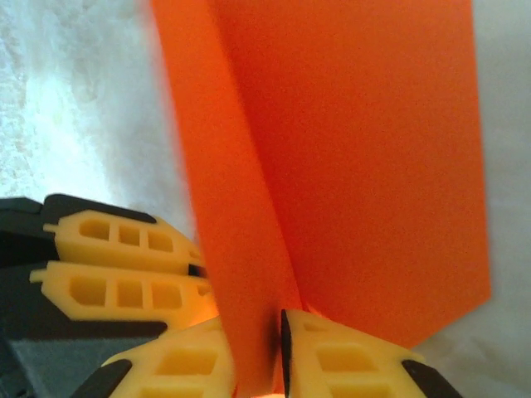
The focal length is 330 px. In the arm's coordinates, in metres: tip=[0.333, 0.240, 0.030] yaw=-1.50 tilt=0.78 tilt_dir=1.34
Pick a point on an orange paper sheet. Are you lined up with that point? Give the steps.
Orange paper sheet: pixel (328, 118)
Where the gripper would land if it went straight down: (297, 306)
Error right in the picture ≈ 0.007 m
Error up in the picture ≈ 0.058 m
Picture right, in the arm's axes = (cos(yaw), sin(yaw)) = (cos(-1.50), sin(-1.50)) = (0.071, -0.997)
Picture up, in the arm's axes = (-sin(yaw), cos(yaw)) = (0.997, 0.071)
Move = error right × picture right + error up × picture up = 0.007 × (0.071, -0.997) + 0.058 × (0.997, 0.071) = (0.058, -0.003) m
New position = tip + move = (0.333, 0.240) + (0.058, -0.003) = (0.391, 0.237) m
Length of the move = √(0.058² + (-0.003)²) = 0.058 m
Lined up (within 0.02 m)? 0.058 ≥ 0.02, so no
